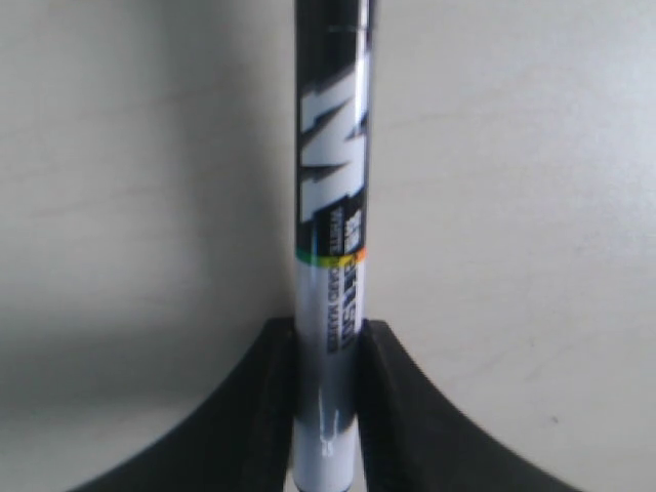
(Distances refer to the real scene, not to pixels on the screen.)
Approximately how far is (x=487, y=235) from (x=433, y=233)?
1.5 cm

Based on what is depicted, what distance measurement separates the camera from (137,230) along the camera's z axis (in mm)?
107

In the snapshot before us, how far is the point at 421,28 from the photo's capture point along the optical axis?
0.109 m

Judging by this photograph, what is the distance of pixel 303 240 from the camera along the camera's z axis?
96 millimetres

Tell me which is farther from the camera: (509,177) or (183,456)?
(509,177)

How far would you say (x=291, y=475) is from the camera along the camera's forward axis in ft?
0.200

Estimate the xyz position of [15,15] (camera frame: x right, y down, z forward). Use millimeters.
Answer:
(-55, -37, 91)

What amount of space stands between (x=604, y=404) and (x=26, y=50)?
0.178 meters

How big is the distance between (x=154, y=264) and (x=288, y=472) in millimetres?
63

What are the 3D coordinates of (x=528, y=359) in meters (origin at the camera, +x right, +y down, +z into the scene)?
(0.058, 0.039, 0.145)

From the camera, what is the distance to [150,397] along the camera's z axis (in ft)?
0.395

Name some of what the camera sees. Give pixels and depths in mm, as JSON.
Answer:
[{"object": "marker", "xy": [330, 236], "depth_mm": 93}]

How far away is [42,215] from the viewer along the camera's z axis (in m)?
0.102

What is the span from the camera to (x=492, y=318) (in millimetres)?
137

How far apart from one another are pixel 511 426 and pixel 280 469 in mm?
113

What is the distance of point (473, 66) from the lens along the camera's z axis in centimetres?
11.4

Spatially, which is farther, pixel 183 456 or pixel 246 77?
pixel 246 77
